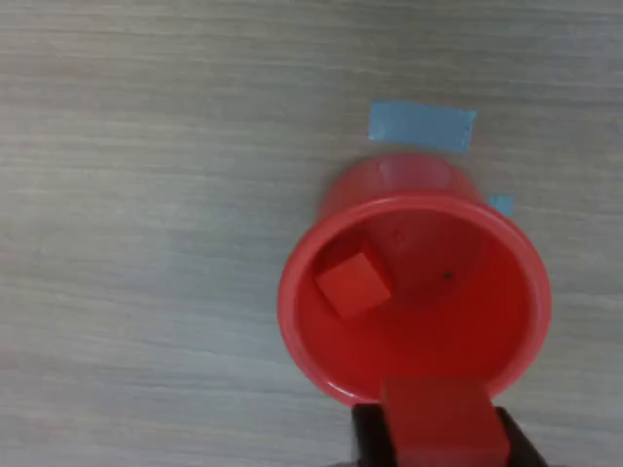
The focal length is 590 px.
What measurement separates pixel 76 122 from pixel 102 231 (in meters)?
0.054

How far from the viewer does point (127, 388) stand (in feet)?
1.091

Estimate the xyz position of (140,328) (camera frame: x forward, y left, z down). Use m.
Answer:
(0.314, 0.089, 0.049)

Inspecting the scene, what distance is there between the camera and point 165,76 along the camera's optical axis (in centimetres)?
25.5

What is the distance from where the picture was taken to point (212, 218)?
28.2 centimetres

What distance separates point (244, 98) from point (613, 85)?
0.495ft

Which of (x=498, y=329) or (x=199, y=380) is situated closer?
(x=498, y=329)

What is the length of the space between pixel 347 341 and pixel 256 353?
78 mm

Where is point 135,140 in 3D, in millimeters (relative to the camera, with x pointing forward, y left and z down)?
(269, 79, -43)

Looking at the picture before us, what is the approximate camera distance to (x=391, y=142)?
0.259m

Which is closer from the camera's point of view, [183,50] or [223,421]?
[183,50]

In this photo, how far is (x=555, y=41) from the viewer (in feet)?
0.777

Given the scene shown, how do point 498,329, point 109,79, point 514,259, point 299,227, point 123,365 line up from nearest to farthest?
1. point 514,259
2. point 498,329
3. point 109,79
4. point 299,227
5. point 123,365

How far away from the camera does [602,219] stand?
26.7cm

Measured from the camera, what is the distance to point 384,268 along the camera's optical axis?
0.875 feet

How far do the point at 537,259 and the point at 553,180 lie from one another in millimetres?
77

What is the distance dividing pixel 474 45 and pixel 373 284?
106 mm

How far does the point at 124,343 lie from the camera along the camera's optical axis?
12.56 inches

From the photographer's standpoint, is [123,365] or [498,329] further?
[123,365]

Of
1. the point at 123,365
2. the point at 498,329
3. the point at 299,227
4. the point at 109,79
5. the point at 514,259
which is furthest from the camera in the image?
the point at 123,365

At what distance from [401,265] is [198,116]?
114 mm

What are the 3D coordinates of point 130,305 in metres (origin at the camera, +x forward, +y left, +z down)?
(0.307, 0.092, 0.036)

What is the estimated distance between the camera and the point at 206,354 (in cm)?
31.8
